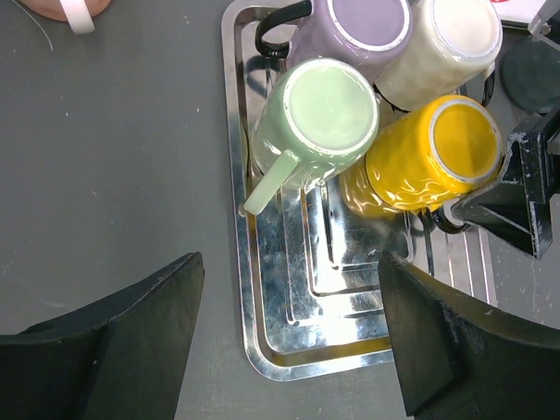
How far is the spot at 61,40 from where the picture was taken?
30.4 cm.
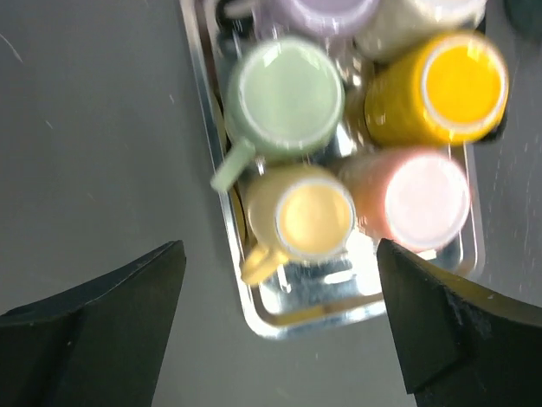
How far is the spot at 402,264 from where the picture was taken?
11.2 cm.
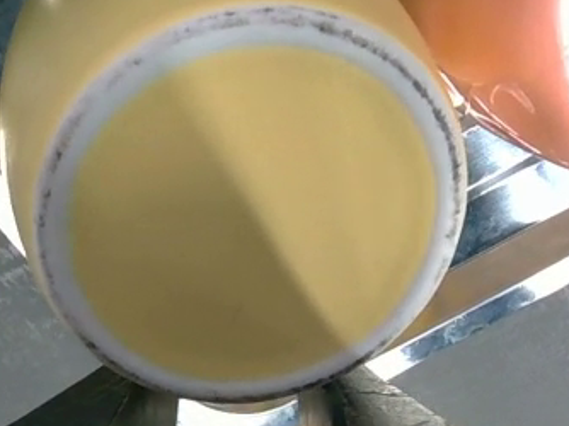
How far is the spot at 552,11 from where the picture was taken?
9.7 cm.
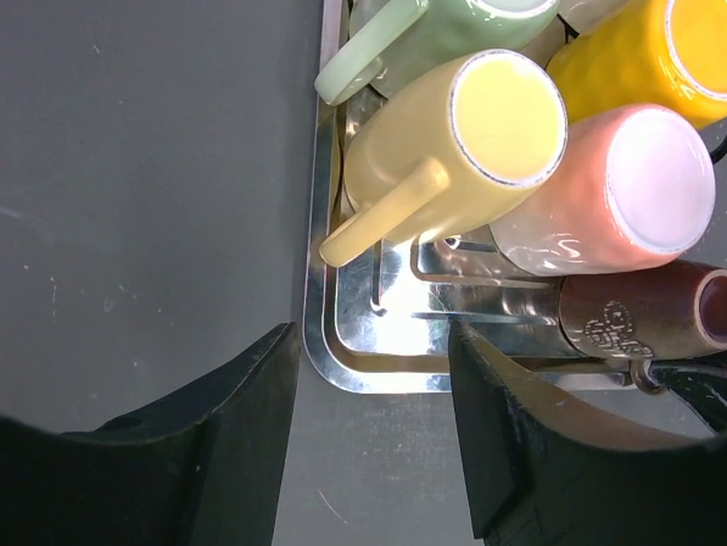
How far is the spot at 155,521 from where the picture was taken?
6.0 cm.
